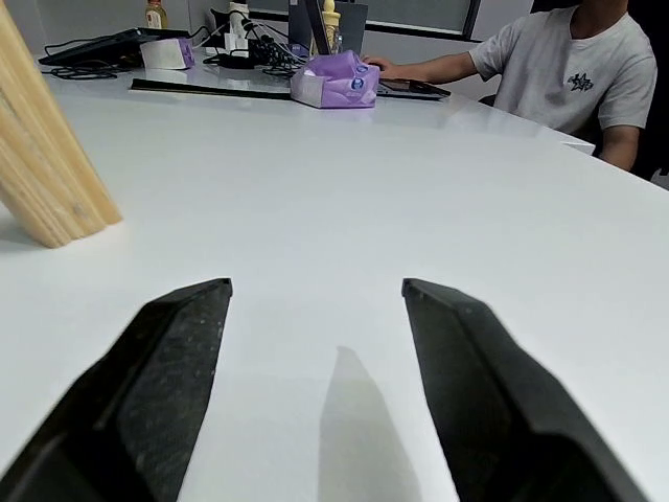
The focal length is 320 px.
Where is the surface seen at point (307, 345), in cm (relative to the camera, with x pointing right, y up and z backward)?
(-0.8, -2.9, -11.8)

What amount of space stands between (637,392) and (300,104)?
544mm

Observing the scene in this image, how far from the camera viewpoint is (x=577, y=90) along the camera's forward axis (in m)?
0.816

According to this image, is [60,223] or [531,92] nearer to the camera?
[60,223]

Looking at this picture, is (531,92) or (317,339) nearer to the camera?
(317,339)

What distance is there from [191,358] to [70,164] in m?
0.141

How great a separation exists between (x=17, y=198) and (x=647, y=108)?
1.184 metres

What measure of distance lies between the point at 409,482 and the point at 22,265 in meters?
0.177

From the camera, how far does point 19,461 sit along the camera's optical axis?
44 mm

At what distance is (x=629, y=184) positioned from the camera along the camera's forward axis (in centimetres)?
32.7

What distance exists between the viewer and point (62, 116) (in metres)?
0.149

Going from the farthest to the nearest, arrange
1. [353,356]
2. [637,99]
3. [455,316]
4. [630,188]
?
[637,99]
[630,188]
[353,356]
[455,316]

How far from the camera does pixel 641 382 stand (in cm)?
12.3

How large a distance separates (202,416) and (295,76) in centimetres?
54.3

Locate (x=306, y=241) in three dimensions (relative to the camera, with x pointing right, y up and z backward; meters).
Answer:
(-0.013, 0.015, -0.176)

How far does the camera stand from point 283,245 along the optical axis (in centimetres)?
17.1

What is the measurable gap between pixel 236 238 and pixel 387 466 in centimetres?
12.7

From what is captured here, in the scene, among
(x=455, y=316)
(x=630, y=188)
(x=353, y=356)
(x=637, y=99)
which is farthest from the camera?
(x=637, y=99)

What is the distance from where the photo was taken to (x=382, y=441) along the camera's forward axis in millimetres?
92

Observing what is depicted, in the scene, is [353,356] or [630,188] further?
[630,188]

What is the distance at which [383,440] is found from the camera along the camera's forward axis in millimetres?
93

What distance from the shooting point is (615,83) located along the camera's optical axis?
2.588ft

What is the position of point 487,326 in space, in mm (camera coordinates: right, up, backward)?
(33, -12, -65)
